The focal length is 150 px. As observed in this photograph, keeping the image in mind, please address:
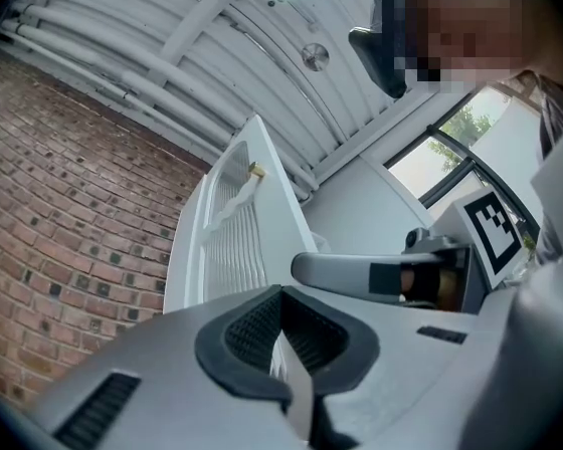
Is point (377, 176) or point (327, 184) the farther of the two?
point (327, 184)

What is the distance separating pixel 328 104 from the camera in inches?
49.69

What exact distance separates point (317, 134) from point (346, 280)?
1830 mm

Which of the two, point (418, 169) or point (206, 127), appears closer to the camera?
point (206, 127)

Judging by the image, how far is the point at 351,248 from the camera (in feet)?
4.543

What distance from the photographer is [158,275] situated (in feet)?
1.595

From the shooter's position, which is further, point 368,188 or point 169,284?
point 368,188

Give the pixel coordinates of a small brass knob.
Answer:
(255, 172)

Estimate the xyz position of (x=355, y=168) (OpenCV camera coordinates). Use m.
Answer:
(0.880, -0.666, 1.619)

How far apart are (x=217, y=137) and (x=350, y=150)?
1465mm

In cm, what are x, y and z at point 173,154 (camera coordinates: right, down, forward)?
(-76.5, -48.9, 86.9)

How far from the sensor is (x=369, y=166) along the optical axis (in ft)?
4.891

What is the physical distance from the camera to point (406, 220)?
3.613 feet

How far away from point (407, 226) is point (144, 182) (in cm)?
186.7

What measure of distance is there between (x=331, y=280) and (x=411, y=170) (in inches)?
85.32

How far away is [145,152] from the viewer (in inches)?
26.62

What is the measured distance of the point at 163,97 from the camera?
0.626 m

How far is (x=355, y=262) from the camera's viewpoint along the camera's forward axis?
0.091 metres
